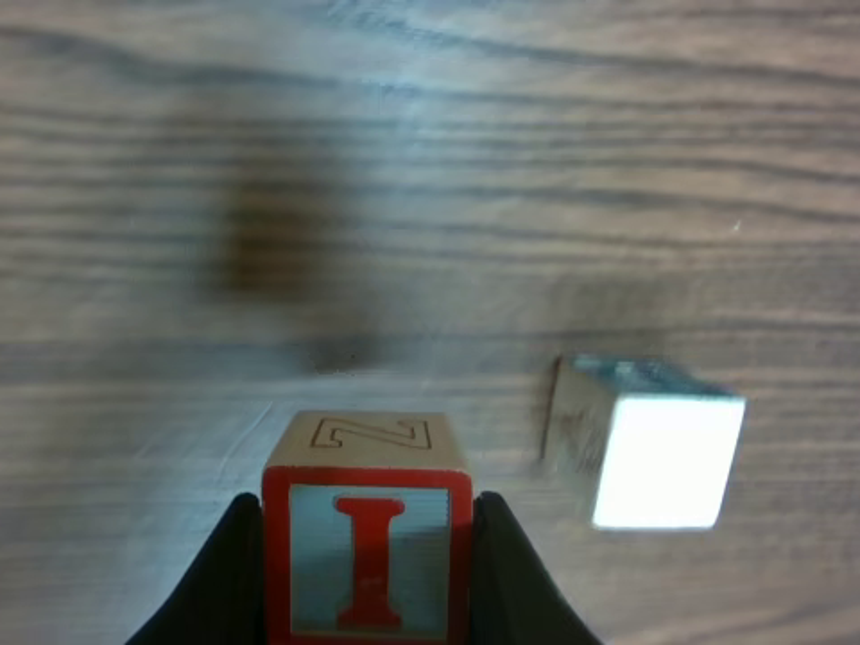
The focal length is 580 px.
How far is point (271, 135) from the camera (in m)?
0.129
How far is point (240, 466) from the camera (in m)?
0.146
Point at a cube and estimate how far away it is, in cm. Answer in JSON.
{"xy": [366, 484], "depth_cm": 8.0}
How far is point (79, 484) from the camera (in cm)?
14.3
